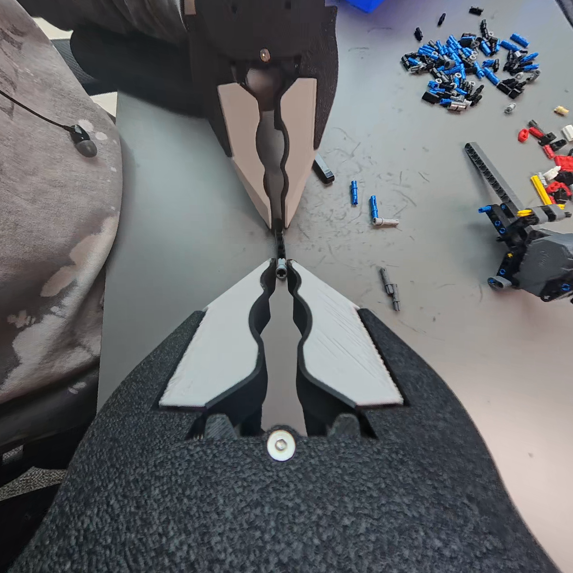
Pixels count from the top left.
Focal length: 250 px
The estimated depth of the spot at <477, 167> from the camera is 26 centimetres.
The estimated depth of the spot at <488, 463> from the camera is 5 centimetres.
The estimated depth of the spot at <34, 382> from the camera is 17 centimetres.
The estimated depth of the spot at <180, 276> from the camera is 21 centimetres.
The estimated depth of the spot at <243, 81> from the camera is 16 centimetres.
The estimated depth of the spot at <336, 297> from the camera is 10 centimetres.
